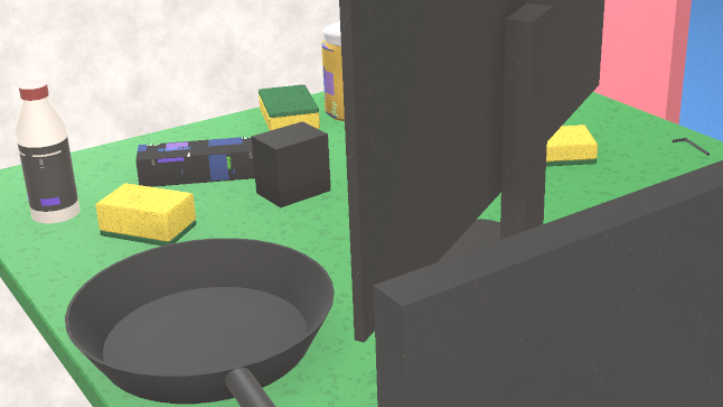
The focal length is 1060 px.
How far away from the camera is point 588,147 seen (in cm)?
130.9

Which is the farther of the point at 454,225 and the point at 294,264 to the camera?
the point at 294,264

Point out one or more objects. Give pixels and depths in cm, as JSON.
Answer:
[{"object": "box", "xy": [195, 162], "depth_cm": 129.6}, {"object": "block", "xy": [291, 164], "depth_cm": 122.7}, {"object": "sponge", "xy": [146, 214], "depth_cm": 115.2}]

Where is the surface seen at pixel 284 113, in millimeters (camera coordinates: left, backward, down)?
(103, -1435, -120)

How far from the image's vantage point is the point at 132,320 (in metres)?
1.020

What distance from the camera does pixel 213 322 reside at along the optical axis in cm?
101.1

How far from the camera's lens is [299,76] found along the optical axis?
1.899 m

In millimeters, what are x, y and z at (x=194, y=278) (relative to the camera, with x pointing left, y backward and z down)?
(167, -1069, 75)

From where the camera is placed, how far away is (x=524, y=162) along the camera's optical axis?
0.966 metres

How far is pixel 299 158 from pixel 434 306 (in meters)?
0.833

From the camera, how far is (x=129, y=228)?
1169 mm

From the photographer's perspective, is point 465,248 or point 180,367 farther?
point 465,248

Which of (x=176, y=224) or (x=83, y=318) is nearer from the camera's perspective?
(x=83, y=318)

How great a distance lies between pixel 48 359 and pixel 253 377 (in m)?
1.073

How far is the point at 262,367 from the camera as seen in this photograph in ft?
2.908

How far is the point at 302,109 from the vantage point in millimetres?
1443

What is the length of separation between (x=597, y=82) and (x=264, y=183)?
409 mm

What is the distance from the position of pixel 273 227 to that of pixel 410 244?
1.311ft
